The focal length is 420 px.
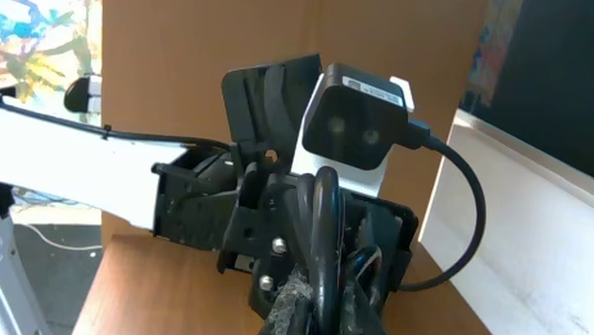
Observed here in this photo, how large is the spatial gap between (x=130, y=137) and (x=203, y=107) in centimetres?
56.6

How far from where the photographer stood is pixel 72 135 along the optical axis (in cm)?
32.9

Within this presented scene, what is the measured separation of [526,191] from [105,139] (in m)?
0.772

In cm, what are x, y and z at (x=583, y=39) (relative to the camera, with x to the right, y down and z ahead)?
(60.5, -27.1, 81.7)

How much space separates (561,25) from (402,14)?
363 mm

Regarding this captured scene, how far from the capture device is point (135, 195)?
31.8 centimetres

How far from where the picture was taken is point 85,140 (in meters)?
0.325

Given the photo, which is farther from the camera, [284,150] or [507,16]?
[507,16]

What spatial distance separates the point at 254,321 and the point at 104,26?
0.629 m

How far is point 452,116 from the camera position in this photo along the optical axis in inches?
40.18

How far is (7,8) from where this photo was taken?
2185 mm

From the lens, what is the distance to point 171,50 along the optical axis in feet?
2.751

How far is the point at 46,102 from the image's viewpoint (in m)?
2.407

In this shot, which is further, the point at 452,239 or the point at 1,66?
the point at 1,66

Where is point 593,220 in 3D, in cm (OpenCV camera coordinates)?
(49.4, 8.9, 65.7)

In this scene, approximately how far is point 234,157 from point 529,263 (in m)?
0.723

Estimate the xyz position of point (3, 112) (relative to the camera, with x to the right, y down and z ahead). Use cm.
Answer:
(-22.7, -4.3, 33.8)

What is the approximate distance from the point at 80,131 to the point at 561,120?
35.40 inches

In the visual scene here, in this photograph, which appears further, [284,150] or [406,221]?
[284,150]

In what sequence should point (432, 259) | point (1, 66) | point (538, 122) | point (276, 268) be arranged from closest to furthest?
1. point (276, 268)
2. point (538, 122)
3. point (432, 259)
4. point (1, 66)

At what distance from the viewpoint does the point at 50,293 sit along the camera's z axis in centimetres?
187.5

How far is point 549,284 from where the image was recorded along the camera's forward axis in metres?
0.737

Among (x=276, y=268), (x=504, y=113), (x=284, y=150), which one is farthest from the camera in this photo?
(x=504, y=113)
